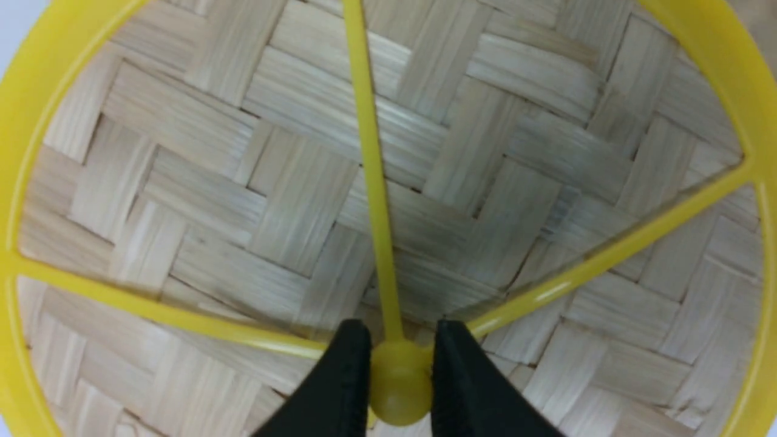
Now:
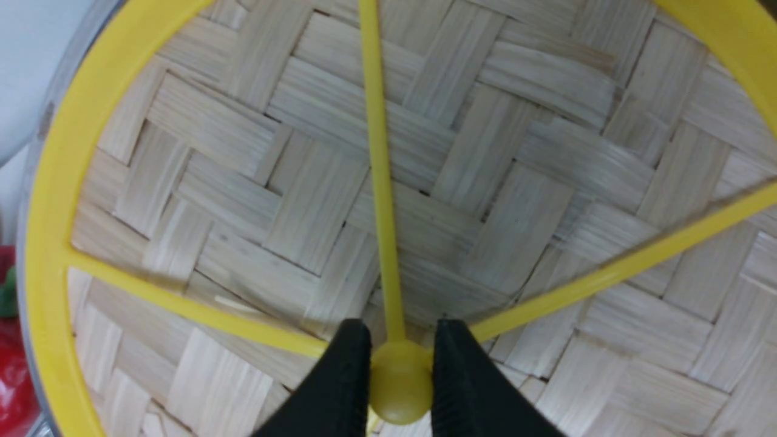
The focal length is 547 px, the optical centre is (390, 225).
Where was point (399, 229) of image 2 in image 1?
moved
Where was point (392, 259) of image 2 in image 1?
moved
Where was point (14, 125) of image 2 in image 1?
out of view
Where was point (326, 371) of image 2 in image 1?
on the gripper
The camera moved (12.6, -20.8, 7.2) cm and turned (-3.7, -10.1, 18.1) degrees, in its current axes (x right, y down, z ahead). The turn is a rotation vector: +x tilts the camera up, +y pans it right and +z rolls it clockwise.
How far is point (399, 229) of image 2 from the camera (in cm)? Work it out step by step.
Match in image 1: it moved, so can't triangulate
Depth ≈ 11.3 cm
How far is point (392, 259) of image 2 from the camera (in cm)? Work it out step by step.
Match in image 1: it moved, so can't triangulate
Depth ≈ 11.2 cm
